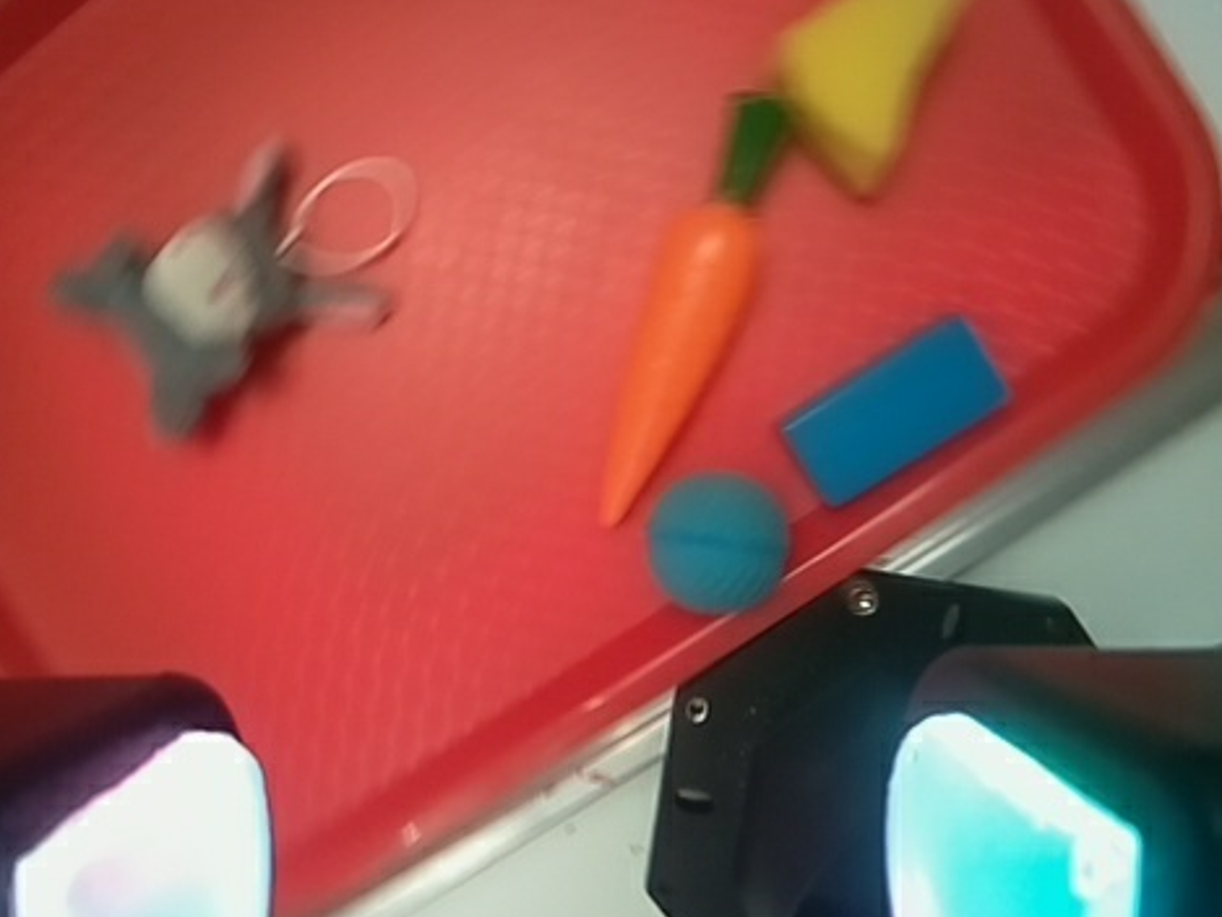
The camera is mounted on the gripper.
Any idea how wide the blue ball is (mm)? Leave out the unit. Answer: 38
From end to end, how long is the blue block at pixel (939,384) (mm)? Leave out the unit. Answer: 62
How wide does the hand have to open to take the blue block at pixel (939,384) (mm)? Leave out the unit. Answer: 31
